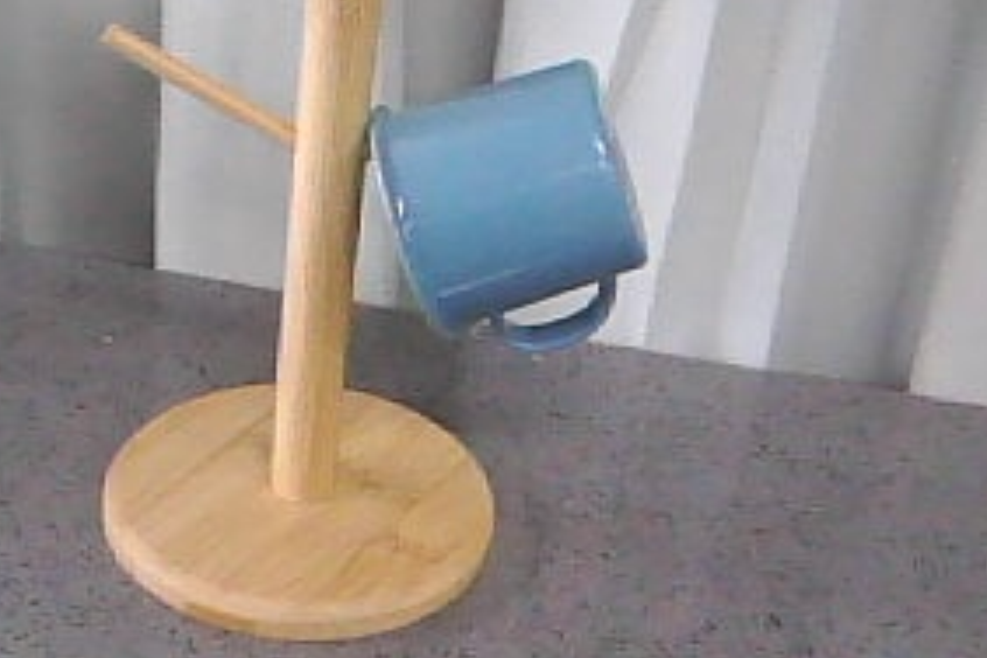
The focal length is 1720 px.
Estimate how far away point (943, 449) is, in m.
0.666
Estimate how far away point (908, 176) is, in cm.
67.3
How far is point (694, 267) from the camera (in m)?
0.688
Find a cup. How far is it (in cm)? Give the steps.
Location: (505, 183)
Edges: (402, 246), (632, 187)
Size in the image = √((632 - 402)² + (246 - 187)²) = 237 px
Actual size ≈ 6.8 cm
Distance = focal length × actual size / size in the image = 1720 × 6.8 / 237 = 49.4 cm
